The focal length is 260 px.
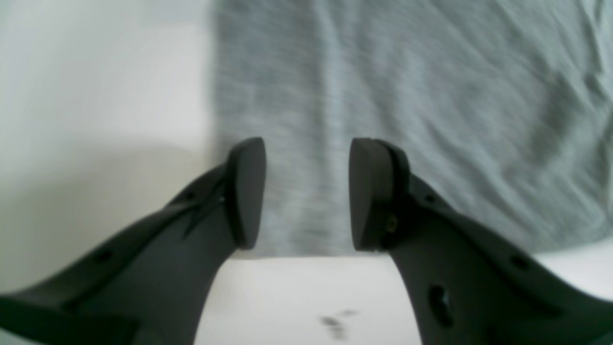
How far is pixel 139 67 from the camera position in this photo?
16.4cm

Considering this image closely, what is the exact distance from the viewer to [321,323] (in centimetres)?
14.0

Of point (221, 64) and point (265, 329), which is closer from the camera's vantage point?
point (265, 329)

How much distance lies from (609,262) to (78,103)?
0.344 metres

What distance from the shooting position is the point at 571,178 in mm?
166

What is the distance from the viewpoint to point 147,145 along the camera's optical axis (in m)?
0.155

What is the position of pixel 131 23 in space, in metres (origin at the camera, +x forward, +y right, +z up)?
(0.169, -0.118, 0.099)

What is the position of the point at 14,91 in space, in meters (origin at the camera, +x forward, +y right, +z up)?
(0.159, -0.187, 0.053)

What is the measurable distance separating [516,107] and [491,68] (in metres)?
0.032

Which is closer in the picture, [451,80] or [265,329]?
[265,329]

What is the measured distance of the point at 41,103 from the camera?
0.518ft

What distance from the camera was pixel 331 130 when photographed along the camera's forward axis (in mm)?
161

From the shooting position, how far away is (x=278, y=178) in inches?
6.03

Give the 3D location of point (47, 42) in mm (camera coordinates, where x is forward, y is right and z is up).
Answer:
(165, -172, 86)

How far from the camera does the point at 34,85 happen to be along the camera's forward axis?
0.525ft

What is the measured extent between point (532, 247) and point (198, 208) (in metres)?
0.187

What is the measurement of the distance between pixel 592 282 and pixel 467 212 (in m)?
0.088

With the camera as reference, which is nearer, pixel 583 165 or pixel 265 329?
pixel 265 329

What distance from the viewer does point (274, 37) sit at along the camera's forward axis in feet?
0.561

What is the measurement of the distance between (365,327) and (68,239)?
172 millimetres

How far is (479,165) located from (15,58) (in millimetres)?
306
